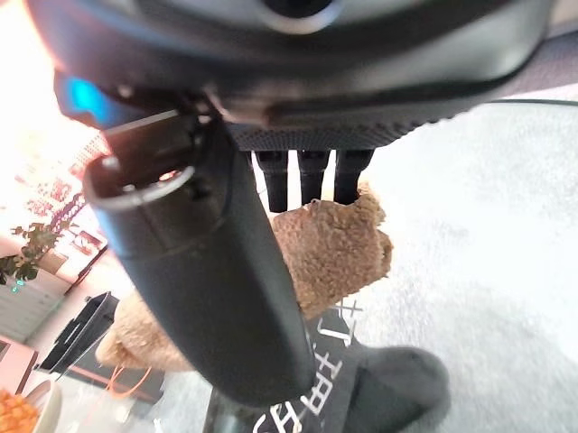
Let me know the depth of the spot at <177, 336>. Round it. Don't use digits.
eight centimetres

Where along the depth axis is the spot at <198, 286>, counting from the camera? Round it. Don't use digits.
seven centimetres

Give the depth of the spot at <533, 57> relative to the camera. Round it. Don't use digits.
six centimetres

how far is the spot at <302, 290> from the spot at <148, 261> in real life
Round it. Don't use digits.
seven centimetres

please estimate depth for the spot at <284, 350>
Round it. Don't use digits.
nine centimetres

